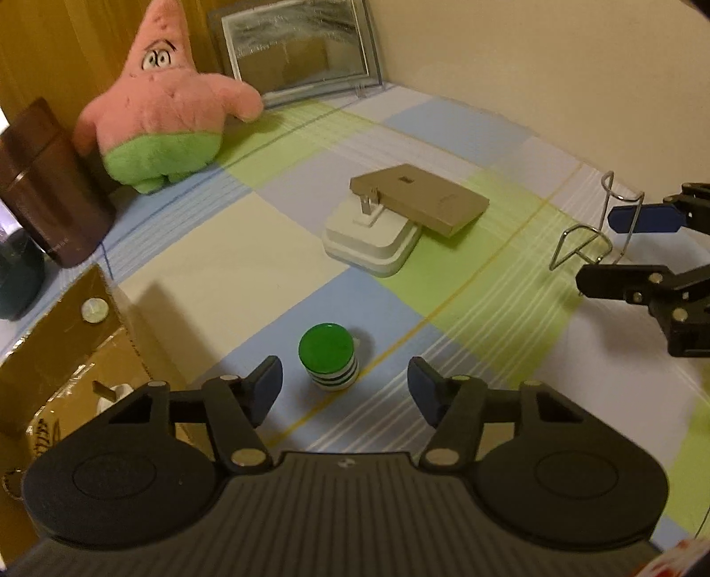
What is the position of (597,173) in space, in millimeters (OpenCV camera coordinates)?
(289, -124, 285)

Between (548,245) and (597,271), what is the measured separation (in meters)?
0.120

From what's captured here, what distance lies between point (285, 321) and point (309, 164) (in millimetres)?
185

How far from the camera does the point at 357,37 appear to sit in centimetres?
37.5

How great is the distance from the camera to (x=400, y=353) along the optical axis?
202 mm

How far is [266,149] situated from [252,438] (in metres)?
0.361

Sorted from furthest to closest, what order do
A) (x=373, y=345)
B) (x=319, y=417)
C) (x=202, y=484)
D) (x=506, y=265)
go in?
(x=506, y=265) > (x=373, y=345) > (x=319, y=417) > (x=202, y=484)

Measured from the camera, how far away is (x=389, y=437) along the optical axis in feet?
0.565

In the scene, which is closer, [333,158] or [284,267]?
[284,267]

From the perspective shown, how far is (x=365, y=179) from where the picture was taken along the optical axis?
24.7cm

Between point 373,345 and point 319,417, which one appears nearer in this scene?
point 319,417

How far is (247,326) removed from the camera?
22.7 cm

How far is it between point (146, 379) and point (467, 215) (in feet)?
0.884

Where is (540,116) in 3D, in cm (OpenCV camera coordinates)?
(23.4, -19.9, 31.1)

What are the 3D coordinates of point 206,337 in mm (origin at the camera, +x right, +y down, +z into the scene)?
(-102, 40, 225)

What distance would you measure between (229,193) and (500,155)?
0.956ft

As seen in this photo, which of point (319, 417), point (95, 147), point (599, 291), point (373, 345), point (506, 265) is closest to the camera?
point (599, 291)

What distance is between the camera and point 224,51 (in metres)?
0.355

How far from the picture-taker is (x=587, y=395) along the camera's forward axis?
162mm

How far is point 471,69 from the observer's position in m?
0.341

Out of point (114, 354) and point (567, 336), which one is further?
point (114, 354)

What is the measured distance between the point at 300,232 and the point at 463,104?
0.995 feet

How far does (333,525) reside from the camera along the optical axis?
0.141ft
